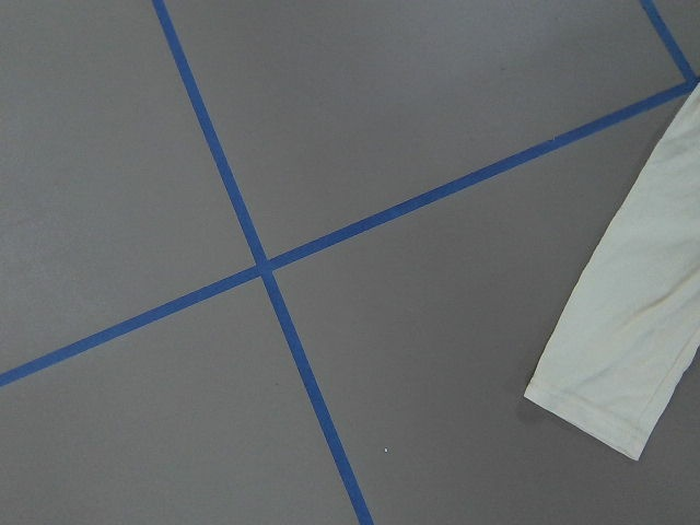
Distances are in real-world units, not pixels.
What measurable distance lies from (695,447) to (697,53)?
12.94 inches

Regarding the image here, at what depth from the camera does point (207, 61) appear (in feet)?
1.496

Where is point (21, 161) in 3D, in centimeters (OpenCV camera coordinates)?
(-29.1, -9.2, 44.9)

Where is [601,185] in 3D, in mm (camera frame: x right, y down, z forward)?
(207, -66, 421)

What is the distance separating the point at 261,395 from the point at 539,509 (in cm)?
22.9

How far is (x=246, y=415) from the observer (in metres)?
0.404

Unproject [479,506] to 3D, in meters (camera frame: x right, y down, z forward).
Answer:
(0.098, 0.183, 0.385)

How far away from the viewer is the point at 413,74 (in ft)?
1.459

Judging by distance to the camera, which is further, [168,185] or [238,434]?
[168,185]

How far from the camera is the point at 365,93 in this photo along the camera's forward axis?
444 mm

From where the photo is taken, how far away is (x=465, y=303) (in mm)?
410

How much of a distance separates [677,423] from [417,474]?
20.3 centimetres

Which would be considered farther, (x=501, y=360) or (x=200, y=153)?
(x=200, y=153)

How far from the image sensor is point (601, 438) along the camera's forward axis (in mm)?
387

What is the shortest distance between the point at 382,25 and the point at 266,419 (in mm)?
353

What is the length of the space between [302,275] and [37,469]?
0.261 m

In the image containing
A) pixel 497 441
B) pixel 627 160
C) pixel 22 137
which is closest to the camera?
pixel 497 441

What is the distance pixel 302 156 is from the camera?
43.7cm

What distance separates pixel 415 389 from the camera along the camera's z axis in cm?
40.1

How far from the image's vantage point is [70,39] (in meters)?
0.466

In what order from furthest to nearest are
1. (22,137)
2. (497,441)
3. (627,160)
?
(22,137) > (627,160) > (497,441)

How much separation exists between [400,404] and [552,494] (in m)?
0.131
